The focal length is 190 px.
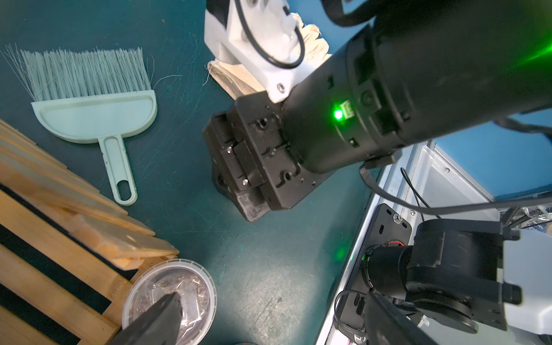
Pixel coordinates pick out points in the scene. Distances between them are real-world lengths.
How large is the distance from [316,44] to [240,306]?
402 millimetres

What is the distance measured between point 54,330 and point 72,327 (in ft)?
0.060

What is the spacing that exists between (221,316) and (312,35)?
0.424 metres

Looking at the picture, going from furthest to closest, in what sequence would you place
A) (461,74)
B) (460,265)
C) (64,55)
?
1. (64,55)
2. (460,265)
3. (461,74)

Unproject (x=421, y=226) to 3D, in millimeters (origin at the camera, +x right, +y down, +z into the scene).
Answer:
(168, 41, 218)

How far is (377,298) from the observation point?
81 mm

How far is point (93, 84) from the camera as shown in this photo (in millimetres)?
238

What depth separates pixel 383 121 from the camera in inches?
3.29

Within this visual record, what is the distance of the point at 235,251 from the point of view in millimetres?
238

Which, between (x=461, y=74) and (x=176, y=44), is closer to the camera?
(x=461, y=74)

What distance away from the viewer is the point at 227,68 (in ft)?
0.945

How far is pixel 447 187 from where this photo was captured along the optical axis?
0.386m

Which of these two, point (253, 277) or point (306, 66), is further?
point (253, 277)

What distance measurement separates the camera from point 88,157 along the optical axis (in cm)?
21.6

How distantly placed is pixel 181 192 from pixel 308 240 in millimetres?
177

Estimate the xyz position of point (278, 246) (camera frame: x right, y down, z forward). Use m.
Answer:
(0.008, 0.074, 0.256)

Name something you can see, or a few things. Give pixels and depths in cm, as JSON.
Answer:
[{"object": "mint hand brush", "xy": [93, 113], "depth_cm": 22.6}]

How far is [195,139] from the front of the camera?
0.849 feet
